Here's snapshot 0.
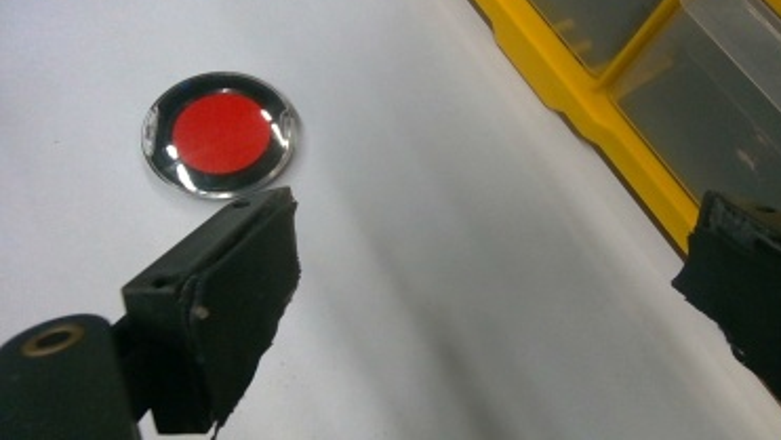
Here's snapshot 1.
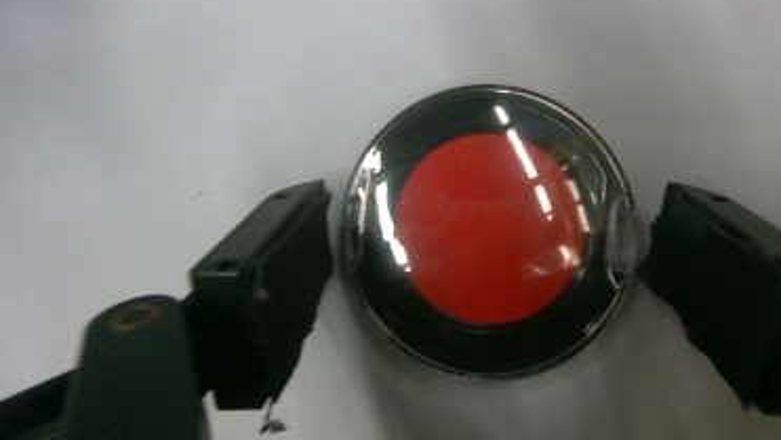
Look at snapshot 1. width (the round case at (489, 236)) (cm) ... 6
